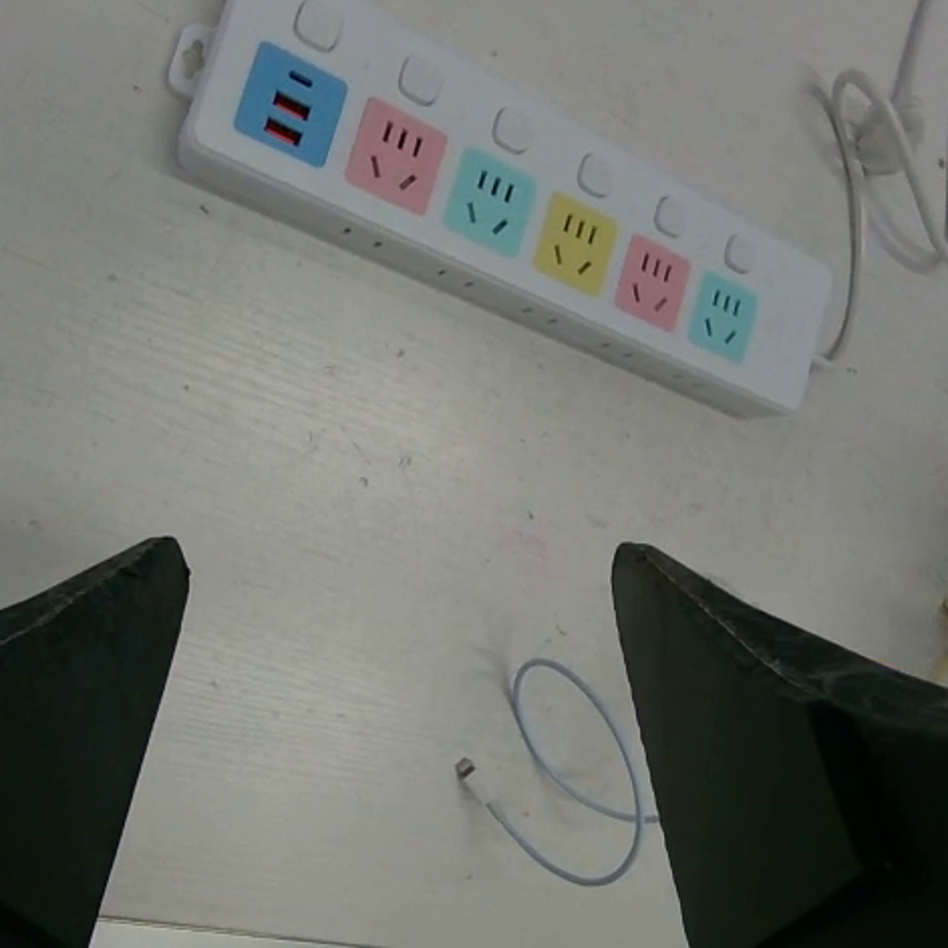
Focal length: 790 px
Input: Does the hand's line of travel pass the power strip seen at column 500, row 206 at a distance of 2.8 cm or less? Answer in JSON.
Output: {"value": false}
